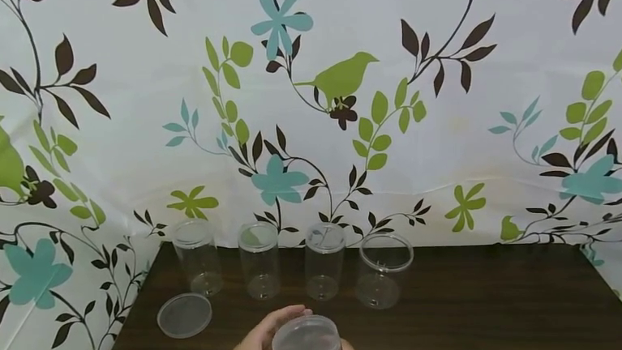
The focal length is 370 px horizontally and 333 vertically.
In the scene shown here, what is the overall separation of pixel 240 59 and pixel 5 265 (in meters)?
0.405

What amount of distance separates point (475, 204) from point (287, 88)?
47.4 centimetres

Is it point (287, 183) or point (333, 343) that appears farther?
point (287, 183)

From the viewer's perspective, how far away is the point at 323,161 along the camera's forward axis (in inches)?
25.17

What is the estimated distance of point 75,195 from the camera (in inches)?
19.30

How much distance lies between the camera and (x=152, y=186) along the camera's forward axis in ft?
2.181

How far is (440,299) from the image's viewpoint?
2.513ft

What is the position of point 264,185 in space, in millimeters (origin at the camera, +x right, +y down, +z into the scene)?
(-85, 21, 684)

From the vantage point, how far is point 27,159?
42.1 centimetres

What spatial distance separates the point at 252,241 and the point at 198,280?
0.141 m

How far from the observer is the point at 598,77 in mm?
547

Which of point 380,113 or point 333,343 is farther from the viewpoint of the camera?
point 380,113

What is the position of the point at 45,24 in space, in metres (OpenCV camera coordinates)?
(-0.302, -0.189, 0.438)

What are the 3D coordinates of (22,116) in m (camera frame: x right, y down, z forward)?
(-0.334, -0.075, 0.437)

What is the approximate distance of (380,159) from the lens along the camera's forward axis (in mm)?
623

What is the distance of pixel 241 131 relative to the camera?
23.85 inches

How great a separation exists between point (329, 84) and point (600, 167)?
19.71 inches

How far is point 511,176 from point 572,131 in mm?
129

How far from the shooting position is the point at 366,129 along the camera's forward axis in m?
0.586

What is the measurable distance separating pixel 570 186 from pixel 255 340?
62.5 cm

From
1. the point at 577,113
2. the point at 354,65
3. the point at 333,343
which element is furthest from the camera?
the point at 577,113

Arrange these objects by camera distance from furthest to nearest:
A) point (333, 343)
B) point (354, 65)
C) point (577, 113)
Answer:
point (577, 113)
point (354, 65)
point (333, 343)
